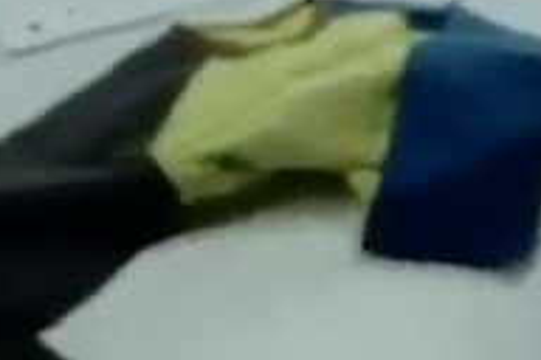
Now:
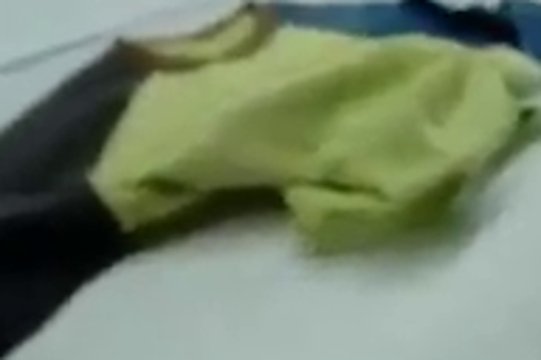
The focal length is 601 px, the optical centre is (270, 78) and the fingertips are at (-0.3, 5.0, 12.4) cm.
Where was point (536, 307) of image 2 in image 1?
out of view
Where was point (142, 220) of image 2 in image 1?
[202, 195]
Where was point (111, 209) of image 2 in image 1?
[173, 182]
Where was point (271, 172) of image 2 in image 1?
[334, 156]
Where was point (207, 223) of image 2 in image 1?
[268, 202]
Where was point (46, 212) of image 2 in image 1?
[102, 183]
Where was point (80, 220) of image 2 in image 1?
[138, 192]
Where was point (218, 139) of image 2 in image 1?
[284, 119]
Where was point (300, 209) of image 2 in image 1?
[360, 193]
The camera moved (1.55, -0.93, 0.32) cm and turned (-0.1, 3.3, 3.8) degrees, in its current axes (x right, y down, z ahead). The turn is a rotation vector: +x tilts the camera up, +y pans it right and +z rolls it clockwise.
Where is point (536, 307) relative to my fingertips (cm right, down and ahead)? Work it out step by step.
In image 1: out of view, so can't triangulate
Depth: about 24.6 cm
Right of the camera: about 12.4 cm
Down from the camera: about 10.8 cm
Offset = (right, down, depth) - fingertips = (12.4, 10.8, 24.6) - (-0.3, 5.0, 12.4) = (12.7, 5.8, 12.2) cm
Between the fingers? no
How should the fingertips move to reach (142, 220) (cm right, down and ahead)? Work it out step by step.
In image 1: (202, 195)
Lens distortion: too large to triangulate
Depth: about 26.7 cm
Right of the camera: about -5.9 cm
Down from the camera: about 6.6 cm
Offset = (right, down, depth) - fingertips = (-5.9, 6.6, 26.7) - (-0.3, 5.0, 12.4) = (-5.6, 1.6, 14.3) cm
Between the fingers? no
